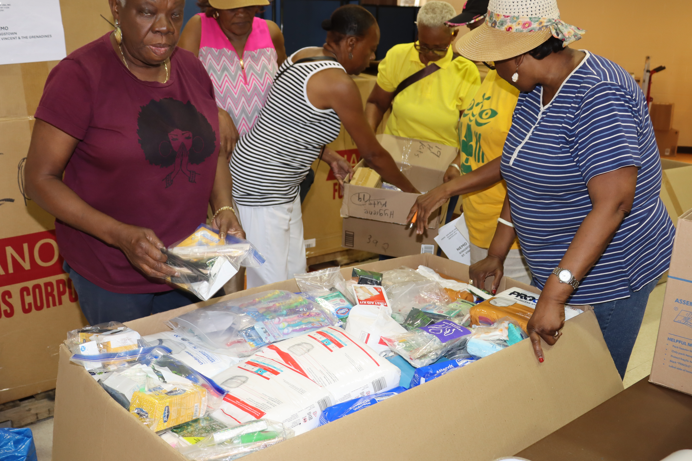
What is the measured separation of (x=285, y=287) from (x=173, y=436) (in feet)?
2.11

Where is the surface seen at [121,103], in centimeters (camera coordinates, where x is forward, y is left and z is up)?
(142, 54, 30)

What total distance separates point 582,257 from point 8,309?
6.58ft

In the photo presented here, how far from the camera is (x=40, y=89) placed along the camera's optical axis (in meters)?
2.17

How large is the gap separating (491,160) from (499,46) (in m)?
0.59

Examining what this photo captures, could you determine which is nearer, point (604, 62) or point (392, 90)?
point (604, 62)

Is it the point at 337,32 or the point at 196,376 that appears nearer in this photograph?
the point at 196,376

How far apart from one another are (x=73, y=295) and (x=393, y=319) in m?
1.57

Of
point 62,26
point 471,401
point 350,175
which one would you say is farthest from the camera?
point 350,175

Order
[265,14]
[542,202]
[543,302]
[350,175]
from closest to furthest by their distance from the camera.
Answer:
1. [543,302]
2. [542,202]
3. [350,175]
4. [265,14]

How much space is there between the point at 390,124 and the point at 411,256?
1348 mm

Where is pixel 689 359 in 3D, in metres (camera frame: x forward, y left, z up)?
(1.21, -0.67, -0.25)

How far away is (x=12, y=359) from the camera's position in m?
2.25

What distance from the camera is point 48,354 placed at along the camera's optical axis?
2.33 metres

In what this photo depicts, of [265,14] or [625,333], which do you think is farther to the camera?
[265,14]

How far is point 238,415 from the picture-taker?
0.96 metres

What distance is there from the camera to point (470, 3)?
2.19m

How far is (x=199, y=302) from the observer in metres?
1.45

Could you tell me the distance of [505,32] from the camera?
4.54ft

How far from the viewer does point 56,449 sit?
1.10 metres

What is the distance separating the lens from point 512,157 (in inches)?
61.1

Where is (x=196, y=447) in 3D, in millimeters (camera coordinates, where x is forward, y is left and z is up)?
(887, 224, -325)

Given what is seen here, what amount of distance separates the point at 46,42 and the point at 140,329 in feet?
4.62
